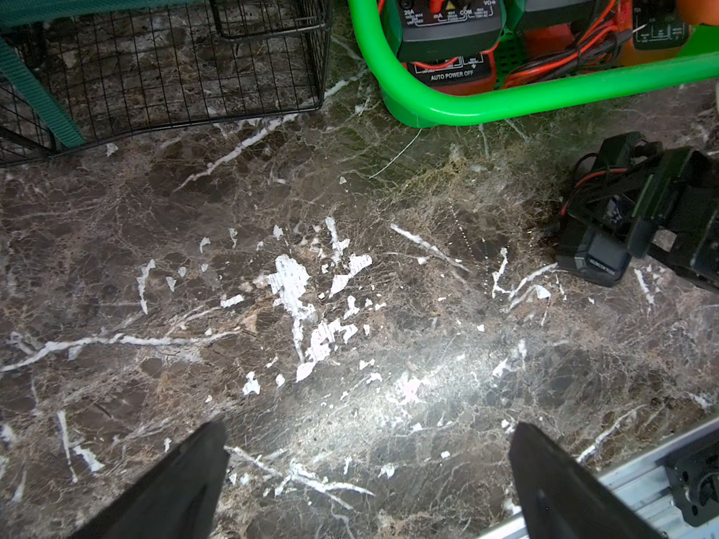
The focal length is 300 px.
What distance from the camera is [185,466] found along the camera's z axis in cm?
7.6

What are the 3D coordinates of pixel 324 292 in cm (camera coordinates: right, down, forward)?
(-3.1, 1.9, 27.0)

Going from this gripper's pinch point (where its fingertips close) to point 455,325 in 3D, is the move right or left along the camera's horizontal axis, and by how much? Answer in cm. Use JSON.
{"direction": "right", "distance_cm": 8.8}

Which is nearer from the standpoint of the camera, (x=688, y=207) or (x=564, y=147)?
(x=688, y=207)

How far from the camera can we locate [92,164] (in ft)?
0.823

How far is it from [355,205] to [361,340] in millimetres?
114

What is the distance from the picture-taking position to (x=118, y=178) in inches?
9.95

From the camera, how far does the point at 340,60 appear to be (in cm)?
27.1

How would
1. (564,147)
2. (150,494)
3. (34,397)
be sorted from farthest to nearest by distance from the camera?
(564,147) > (34,397) > (150,494)

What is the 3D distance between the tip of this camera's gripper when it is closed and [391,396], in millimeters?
192

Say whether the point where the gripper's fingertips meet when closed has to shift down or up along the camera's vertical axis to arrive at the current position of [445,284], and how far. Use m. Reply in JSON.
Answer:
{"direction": "up", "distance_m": 0.037}

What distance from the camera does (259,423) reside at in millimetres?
264

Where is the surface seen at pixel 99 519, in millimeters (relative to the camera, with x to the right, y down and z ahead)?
(-52, 47, 62)

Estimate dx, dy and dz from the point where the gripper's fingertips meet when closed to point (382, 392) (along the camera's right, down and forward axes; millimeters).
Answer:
(18, 55, 180)

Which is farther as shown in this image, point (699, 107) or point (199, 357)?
point (699, 107)

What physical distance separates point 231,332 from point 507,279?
10.13 inches

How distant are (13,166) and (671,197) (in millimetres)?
479

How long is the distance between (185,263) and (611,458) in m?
0.446

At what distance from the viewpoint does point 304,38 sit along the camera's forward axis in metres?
0.268

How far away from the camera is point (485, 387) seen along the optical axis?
11.25 inches

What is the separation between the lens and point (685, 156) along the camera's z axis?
7.43 inches

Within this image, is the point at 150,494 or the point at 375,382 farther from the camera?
the point at 375,382

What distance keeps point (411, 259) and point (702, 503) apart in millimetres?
383

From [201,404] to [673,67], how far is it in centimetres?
42.1

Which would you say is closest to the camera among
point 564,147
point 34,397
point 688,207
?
point 688,207

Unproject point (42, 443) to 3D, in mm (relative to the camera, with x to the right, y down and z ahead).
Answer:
(-252, 130, 246)

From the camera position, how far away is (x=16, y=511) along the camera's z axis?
244 mm
